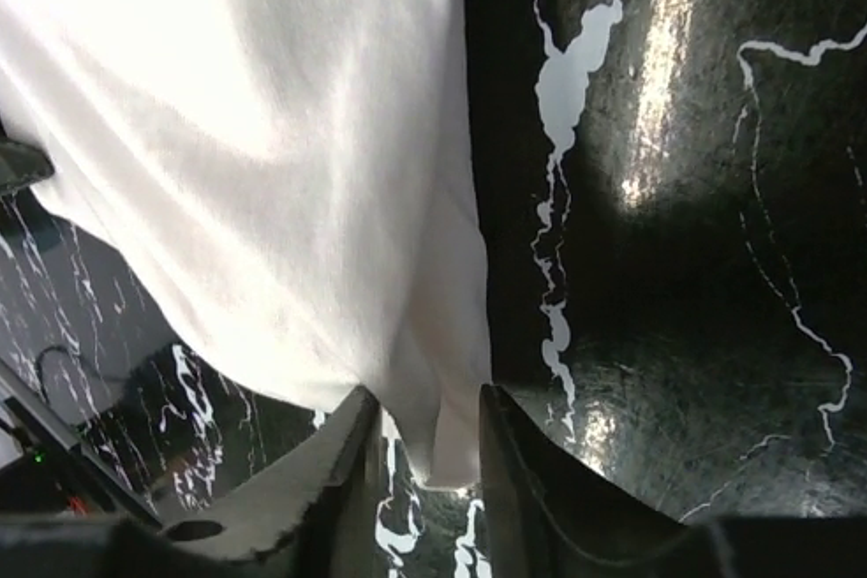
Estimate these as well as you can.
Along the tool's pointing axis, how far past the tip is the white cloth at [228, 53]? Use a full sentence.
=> The axial distance from the jaws to the white cloth at [228, 53] is 2.7 in.
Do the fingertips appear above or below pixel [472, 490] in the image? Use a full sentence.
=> The fingertips appear above pixel [472, 490] in the image.
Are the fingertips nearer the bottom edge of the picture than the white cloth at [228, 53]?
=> Yes.
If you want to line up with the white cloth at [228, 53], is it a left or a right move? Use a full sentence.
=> Compared with the jaws, the white cloth at [228, 53] is off to the left.
